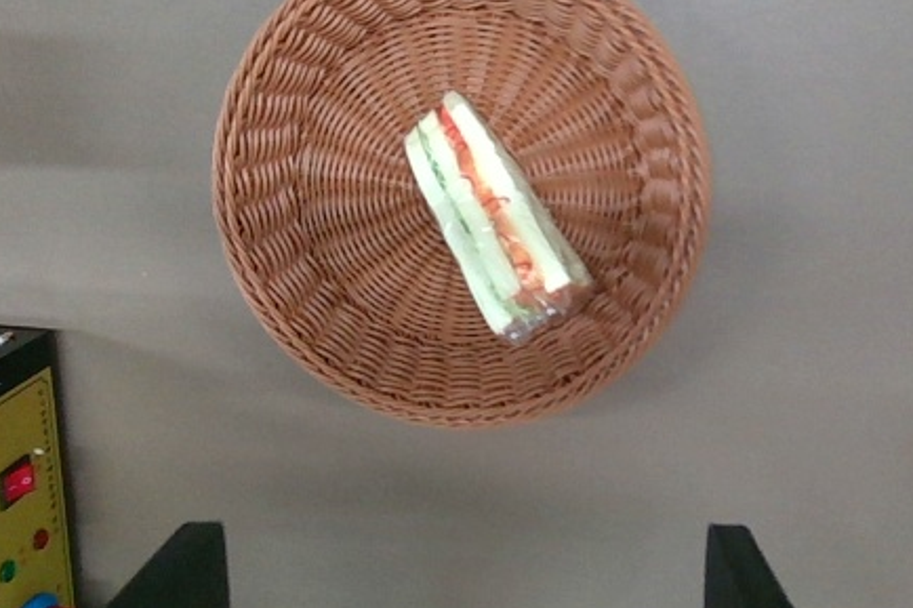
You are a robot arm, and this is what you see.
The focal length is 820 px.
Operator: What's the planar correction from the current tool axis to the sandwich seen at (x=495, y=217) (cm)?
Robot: 0.7 to the left; 3.7 up
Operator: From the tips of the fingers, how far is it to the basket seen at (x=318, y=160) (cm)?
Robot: 39.9
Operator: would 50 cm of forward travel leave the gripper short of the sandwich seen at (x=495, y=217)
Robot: No.
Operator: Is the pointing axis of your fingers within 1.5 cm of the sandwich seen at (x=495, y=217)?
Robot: No.
